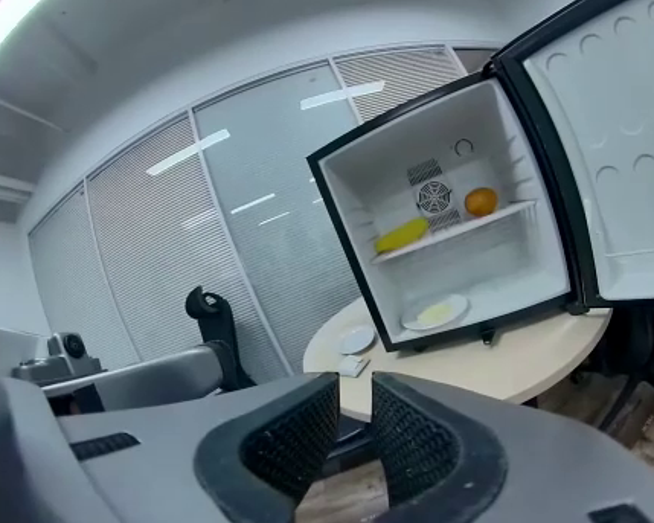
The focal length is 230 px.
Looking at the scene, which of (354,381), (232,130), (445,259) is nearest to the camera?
(354,381)

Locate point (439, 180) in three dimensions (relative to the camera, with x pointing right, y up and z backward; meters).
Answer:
(0.289, 0.213, -0.536)

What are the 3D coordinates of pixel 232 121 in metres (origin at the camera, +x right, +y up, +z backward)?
(-0.687, 0.988, -1.456)

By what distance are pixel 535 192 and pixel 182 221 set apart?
180.5 cm

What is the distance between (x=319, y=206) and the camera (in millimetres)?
1488

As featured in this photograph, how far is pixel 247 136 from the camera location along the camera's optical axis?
146.4cm

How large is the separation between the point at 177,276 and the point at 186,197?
546 millimetres

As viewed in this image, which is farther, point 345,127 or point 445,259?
point 345,127

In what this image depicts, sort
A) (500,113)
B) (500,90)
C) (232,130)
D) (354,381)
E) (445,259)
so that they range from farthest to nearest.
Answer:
1. (232,130)
2. (445,259)
3. (354,381)
4. (500,113)
5. (500,90)

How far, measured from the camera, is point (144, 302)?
58.48 inches

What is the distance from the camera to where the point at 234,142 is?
1.463 meters

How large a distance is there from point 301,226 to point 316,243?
147 millimetres

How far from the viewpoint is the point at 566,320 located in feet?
0.931

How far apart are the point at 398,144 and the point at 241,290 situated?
131.8 centimetres

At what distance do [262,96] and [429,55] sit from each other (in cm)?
141.6

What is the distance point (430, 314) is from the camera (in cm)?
46.1

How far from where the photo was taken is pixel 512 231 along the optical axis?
46.9cm

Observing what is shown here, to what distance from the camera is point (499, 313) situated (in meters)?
0.359

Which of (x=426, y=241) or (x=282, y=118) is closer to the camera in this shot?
(x=426, y=241)

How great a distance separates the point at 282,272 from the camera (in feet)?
4.881

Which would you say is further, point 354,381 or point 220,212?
point 220,212

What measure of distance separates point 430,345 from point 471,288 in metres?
0.182

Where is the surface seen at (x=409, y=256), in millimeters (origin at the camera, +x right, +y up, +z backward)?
(227, 13, -609)
